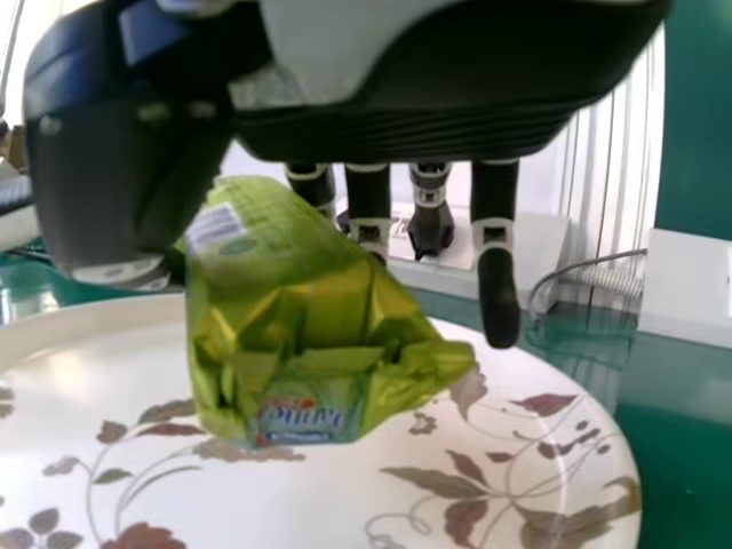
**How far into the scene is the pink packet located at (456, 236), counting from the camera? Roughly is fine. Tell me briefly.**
I can't spot any pink packet.

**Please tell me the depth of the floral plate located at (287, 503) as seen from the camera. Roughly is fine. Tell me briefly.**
About 0.11 m.

